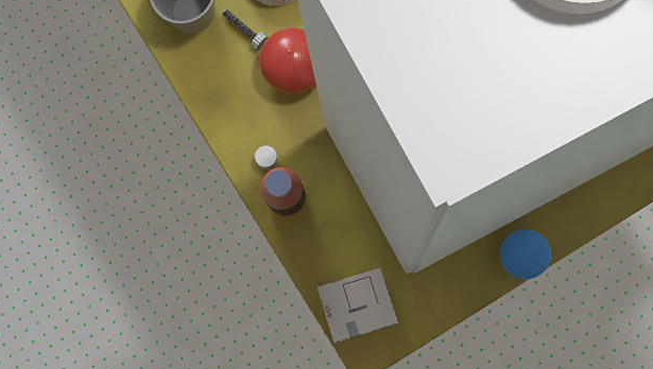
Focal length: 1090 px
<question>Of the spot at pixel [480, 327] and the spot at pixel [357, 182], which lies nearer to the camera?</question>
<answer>spot at pixel [357, 182]</answer>
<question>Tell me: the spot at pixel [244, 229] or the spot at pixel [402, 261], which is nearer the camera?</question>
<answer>spot at pixel [402, 261]</answer>
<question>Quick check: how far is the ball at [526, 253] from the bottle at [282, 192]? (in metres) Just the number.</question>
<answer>0.30</answer>
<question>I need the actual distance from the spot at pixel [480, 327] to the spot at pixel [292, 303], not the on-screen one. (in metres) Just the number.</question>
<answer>0.39</answer>
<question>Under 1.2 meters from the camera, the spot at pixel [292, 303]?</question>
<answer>Nope.</answer>
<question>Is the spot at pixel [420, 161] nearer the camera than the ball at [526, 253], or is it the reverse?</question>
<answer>spot at pixel [420, 161]</answer>
